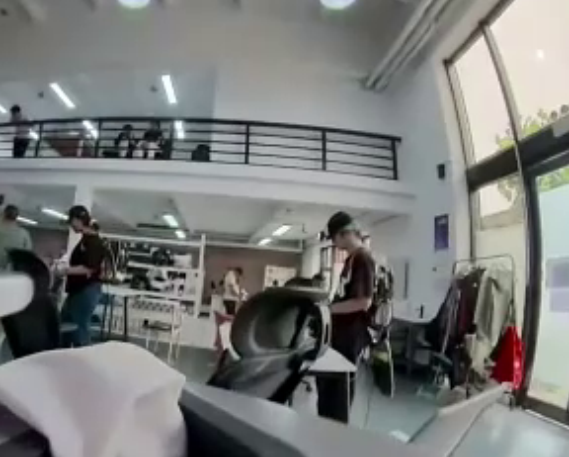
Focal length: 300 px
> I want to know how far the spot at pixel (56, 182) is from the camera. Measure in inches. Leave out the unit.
156.7
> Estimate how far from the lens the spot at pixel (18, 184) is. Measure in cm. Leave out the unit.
382.8
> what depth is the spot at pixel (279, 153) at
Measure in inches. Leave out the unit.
202.4
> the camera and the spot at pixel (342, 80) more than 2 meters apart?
Yes.
